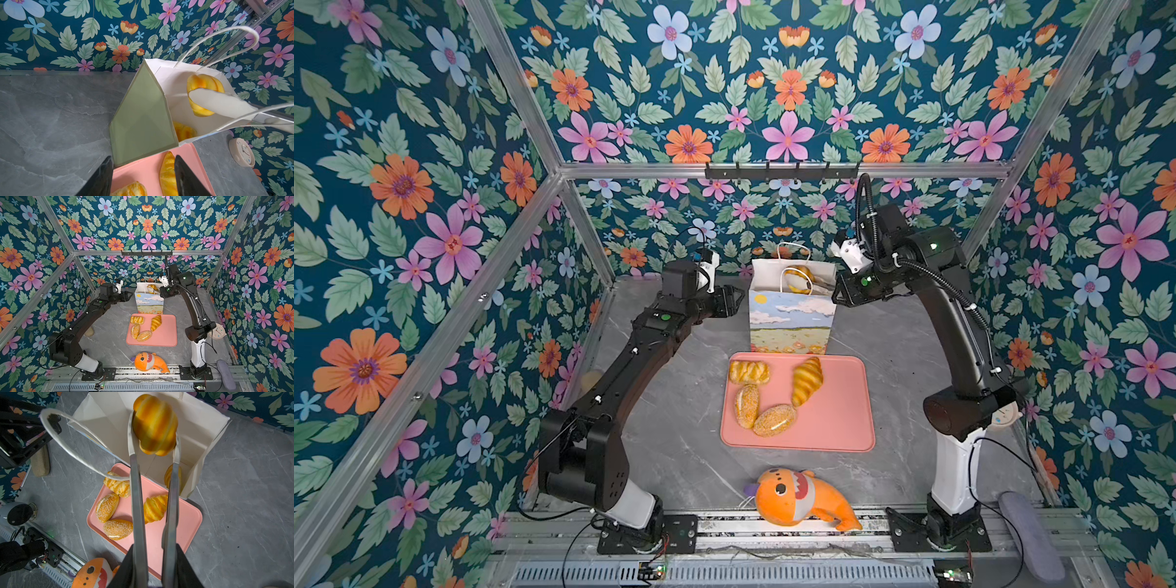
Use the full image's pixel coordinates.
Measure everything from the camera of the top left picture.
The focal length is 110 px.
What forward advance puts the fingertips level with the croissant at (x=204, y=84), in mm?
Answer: 105
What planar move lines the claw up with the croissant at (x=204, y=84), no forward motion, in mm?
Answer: 99 right / 28 up
